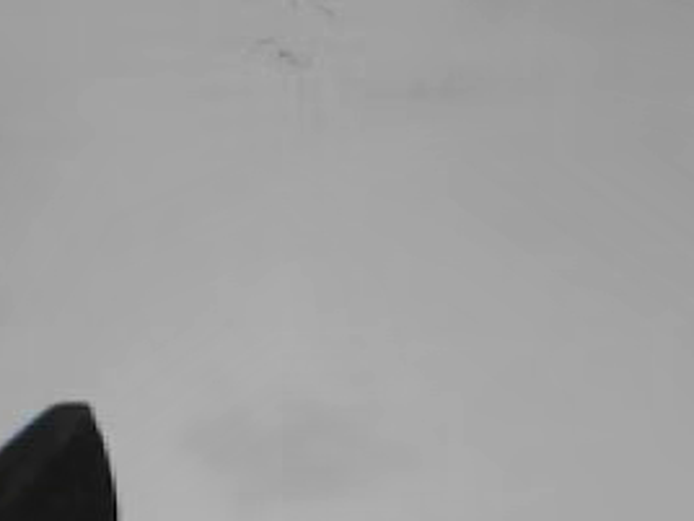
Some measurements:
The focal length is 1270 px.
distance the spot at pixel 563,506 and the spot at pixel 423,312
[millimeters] roughly 76 mm
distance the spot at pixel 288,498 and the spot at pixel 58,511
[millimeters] roughly 255 mm
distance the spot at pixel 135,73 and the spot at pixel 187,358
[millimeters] roughly 128 mm
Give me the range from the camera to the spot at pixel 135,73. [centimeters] 46.4 cm from the camera.
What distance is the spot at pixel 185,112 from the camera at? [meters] Looks like 0.450 m.
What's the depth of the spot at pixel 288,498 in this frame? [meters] About 0.354 m.
